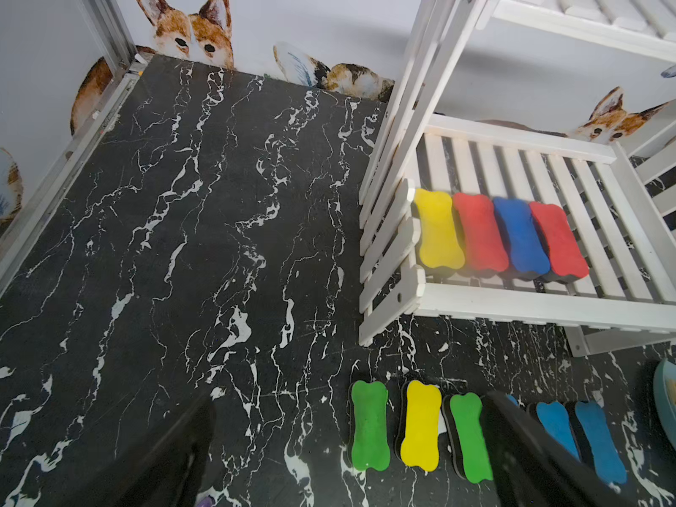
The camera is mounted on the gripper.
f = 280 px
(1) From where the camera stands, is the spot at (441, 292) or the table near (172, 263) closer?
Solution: The spot at (441, 292)
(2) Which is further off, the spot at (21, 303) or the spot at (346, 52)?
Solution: The spot at (346, 52)
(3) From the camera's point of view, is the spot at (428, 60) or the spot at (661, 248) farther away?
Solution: The spot at (661, 248)
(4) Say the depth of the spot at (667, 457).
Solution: 32.0 cm
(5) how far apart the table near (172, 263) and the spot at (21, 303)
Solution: 13.8 cm
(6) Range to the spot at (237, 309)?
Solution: 32.8 cm
